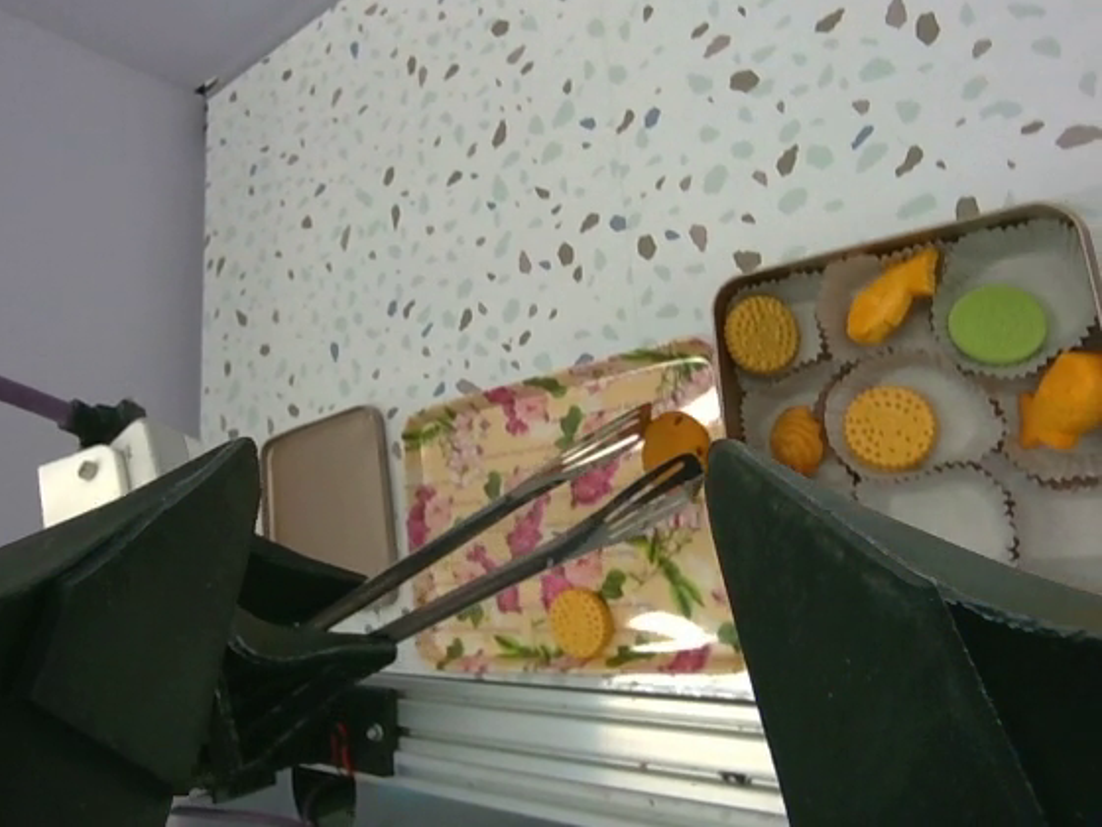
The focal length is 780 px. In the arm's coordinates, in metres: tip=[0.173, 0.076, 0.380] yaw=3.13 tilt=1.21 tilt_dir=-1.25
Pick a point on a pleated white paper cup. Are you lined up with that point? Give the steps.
Pleated white paper cup: pixel (1034, 256)
Spot straight below the gripper: (923, 504)
Gap right in the picture ≈ 0.066 m
Gap up in the picture ≈ 0.125 m
Picture right, in the arm's axes = (cos(yaw), sin(yaw)) = (cos(3.13), sin(3.13)) = (-1.000, 0.012)
Picture up, in the arm's axes = (-sin(yaw), cos(yaw)) = (-0.012, -1.000)
Move = gap right * picture right + gap up * picture up = 0.066 * (-1.000, 0.012) + 0.125 * (-0.012, -1.000) = (-0.068, -0.124) m
New position = tip + move = (0.173, 0.076) + (-0.068, -0.124) = (0.105, -0.048) m
Length of the move = sqrt((-0.068)^2 + (-0.124)^2) = 0.141 m
Lined up (within 0.02 m)? 0.141 >= 0.02, so no
